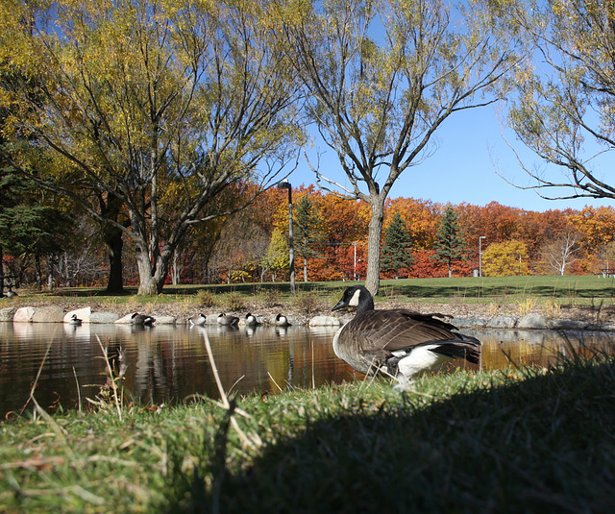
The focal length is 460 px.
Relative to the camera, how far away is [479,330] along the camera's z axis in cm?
1178

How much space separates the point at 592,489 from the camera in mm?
1183

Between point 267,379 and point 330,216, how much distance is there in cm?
6220

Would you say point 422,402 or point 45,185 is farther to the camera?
point 45,185

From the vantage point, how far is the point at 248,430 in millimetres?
1956

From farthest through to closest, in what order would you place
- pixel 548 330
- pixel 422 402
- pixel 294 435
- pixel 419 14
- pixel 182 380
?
pixel 419 14, pixel 548 330, pixel 182 380, pixel 422 402, pixel 294 435

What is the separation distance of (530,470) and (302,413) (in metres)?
1.21

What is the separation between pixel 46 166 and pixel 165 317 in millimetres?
10445

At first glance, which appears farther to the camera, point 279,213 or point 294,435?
point 279,213

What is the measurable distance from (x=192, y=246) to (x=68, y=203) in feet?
27.5

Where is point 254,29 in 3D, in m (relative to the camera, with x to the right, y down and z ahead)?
(-2.26, -9.65, 19.58)

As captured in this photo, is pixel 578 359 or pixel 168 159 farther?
pixel 168 159

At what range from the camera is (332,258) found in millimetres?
66750

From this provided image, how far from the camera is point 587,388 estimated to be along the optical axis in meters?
2.33

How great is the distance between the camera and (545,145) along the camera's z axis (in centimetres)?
1555

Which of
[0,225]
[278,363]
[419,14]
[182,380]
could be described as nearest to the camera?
[182,380]

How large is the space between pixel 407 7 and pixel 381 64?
2.21m

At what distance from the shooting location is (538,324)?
11758 mm

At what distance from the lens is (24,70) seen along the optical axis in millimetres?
18812

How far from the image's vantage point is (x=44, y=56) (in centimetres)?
1794

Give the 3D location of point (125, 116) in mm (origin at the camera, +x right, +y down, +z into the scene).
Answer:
(-7255, -5590, 18406)

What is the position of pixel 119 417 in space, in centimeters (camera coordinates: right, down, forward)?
(-116, 99, 285)

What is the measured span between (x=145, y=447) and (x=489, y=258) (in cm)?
7422
